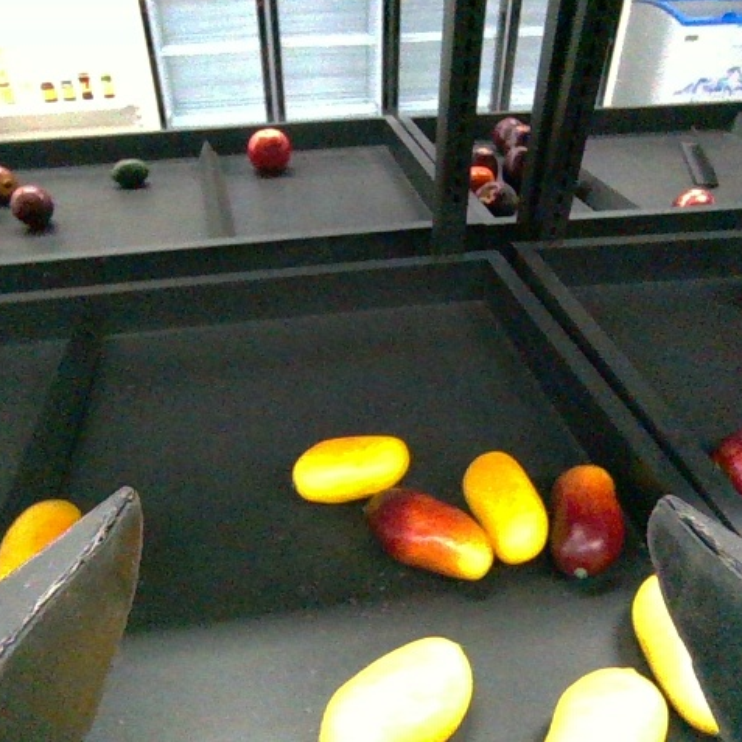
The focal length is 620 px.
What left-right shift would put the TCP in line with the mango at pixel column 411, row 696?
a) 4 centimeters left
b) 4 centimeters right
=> b
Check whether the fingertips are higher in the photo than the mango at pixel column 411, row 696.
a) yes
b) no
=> a
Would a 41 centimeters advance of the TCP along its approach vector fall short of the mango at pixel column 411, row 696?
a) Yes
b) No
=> b
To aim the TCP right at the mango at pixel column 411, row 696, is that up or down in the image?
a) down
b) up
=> a
